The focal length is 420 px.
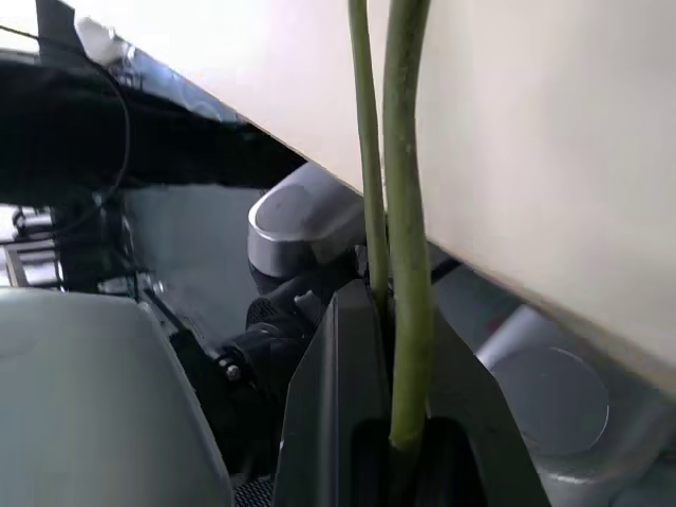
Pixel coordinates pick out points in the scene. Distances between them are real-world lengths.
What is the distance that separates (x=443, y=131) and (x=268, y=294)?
0.229 m

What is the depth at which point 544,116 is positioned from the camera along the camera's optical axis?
6.8 cm

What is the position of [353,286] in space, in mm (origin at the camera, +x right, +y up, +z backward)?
(4, -7, -86)

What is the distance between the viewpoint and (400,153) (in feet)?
0.208

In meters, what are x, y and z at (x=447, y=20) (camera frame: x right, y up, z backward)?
(0.021, 0.043, -0.076)

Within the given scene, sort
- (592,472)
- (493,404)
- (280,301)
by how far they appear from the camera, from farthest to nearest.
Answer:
(280,301) → (592,472) → (493,404)

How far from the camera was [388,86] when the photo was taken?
64 millimetres

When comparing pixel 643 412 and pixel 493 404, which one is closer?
pixel 493 404

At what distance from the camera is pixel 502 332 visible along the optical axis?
24.9 cm

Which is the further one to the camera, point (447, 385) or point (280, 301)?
point (280, 301)

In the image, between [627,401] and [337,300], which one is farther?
[627,401]

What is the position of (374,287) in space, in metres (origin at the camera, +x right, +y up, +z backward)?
(0.008, -0.007, -0.083)

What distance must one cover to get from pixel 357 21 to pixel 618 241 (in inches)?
2.53

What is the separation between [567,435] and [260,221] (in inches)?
10.80

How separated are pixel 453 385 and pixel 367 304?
23 mm

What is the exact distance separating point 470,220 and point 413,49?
3.4 cm

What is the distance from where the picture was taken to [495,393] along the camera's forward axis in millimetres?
63

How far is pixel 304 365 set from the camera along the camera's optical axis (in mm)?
68

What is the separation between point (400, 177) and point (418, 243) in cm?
1.0

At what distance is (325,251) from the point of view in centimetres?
36.0

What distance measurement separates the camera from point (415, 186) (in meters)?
0.063

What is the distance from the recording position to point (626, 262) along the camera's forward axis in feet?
0.208

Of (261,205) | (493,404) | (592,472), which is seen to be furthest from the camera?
(261,205)
